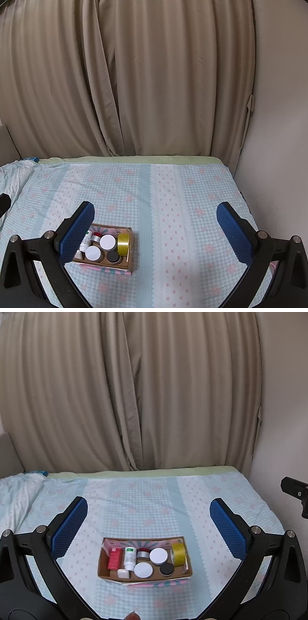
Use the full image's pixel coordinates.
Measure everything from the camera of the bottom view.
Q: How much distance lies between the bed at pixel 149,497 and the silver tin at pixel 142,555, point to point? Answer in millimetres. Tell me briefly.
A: ~359 millimeters
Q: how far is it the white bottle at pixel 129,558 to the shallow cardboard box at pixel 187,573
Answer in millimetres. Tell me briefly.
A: Somewhere around 215 millimeters.
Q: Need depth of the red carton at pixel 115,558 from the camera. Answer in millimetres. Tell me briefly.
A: About 455 millimeters from the camera.
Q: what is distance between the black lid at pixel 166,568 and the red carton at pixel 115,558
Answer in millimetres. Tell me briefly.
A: approx 192 millimeters
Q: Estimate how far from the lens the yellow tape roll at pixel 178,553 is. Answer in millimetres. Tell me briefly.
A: Roughly 434 millimeters.
